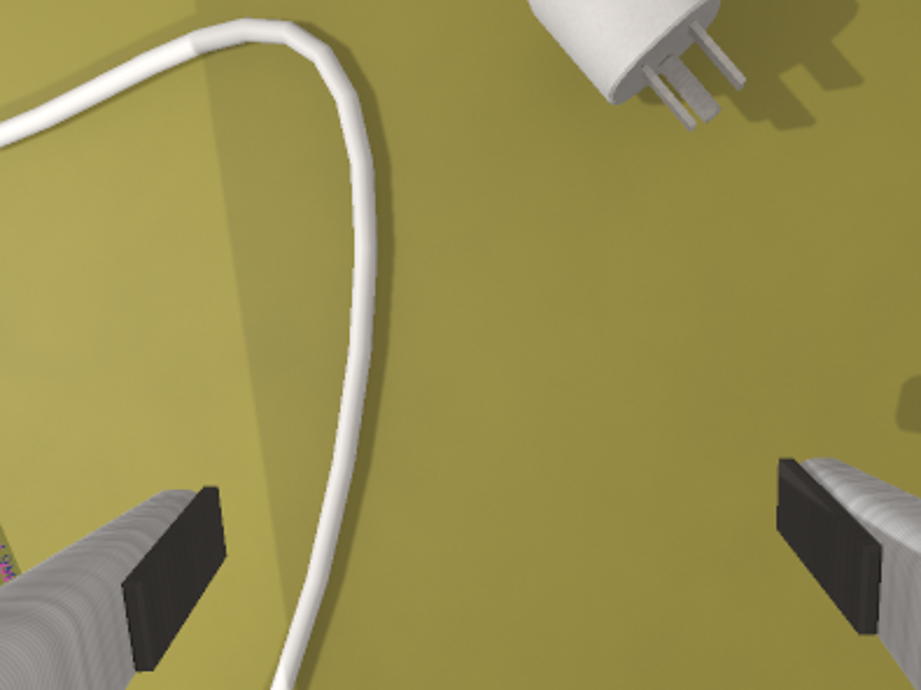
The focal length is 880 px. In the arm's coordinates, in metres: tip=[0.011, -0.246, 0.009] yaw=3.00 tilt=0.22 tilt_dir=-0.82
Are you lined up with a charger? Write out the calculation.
Charger: at (633, 10)
Spot straight below the gripper: (564, 404)
Gap right in the image ≈ 0.020 m
Gap up in the image ≈ 0.083 m
Image right, in the arm's axes = (cos(yaw), sin(yaw)) = (cos(3.00), sin(3.00)) = (-0.990, 0.141)
Image up, in the arm's axes = (-sin(yaw), cos(yaw)) = (-0.141, -0.990)
Move = gap right × image right + gap up × image up = 0.020 × (-0.990, 0.141) + 0.083 × (-0.141, -0.990) = (-0.032, -0.079) m
Target = tip + move = (0.011, -0.246) + (-0.032, -0.079) = (-0.021, -0.325) m
Distance to move = √((-0.032)² + (-0.079)²) = 0.085 m
Lined up (within 0.02 m)? 0.085 ≥ 0.02, so no
